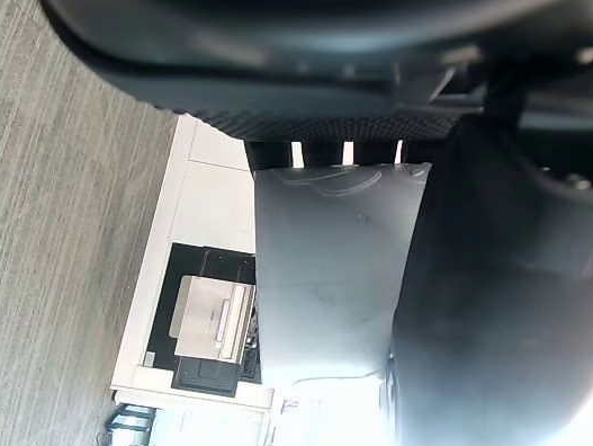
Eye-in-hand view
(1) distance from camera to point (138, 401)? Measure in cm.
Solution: Looks like 156.9 cm.
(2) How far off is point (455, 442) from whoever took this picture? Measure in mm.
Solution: 58 mm, roughly.
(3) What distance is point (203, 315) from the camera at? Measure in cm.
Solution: The depth is 128.2 cm.
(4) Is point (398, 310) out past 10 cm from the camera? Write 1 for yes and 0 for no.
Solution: 0
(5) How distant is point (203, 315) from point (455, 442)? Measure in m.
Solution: Just about 1.316 m.
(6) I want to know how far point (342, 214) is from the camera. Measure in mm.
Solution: 93 mm, roughly.
